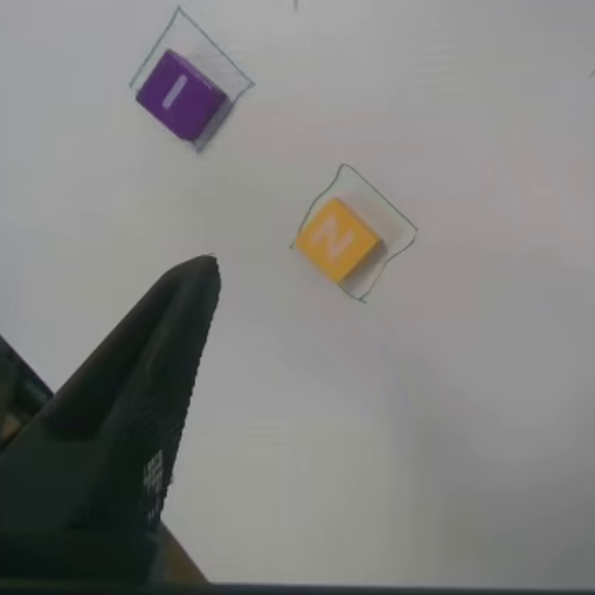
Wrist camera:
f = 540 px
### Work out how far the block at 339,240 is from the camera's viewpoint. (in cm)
The camera is 26 cm from the block at 339,240.

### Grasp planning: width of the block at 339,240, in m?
It measures about 0.03 m.

